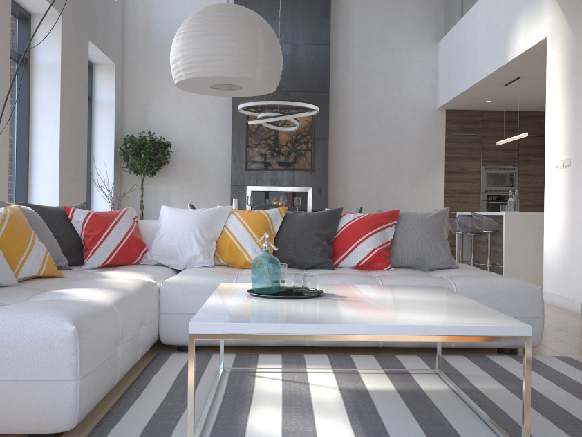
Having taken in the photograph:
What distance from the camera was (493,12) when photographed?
7.21 m

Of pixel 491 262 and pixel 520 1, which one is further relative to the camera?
pixel 491 262

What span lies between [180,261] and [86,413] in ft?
6.21

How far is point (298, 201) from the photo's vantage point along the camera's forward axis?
761cm

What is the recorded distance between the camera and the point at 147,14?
970 centimetres

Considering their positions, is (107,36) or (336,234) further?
(107,36)

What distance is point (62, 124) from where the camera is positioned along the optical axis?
7.04 metres

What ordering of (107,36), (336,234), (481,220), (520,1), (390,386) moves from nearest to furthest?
(390,386)
(336,234)
(520,1)
(481,220)
(107,36)

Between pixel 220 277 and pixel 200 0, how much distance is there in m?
7.37

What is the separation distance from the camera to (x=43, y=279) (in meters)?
3.13

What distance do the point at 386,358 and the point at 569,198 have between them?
9.39ft

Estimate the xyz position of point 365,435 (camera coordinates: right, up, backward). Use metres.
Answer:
(0.27, -0.77, -2.17)

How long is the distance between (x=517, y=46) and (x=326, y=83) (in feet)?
11.5

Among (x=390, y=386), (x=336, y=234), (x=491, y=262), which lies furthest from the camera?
(x=491, y=262)

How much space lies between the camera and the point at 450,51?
356 inches

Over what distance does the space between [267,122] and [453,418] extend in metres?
5.83

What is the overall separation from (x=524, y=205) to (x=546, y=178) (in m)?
4.34

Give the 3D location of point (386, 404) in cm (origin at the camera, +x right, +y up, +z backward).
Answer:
(39, -76, -252)

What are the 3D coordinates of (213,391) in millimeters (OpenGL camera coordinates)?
(-327, -735, -2611)

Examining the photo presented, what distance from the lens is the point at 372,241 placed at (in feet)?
13.2

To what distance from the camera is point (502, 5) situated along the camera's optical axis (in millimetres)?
6919

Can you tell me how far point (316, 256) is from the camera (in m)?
3.97

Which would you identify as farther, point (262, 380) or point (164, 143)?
point (164, 143)
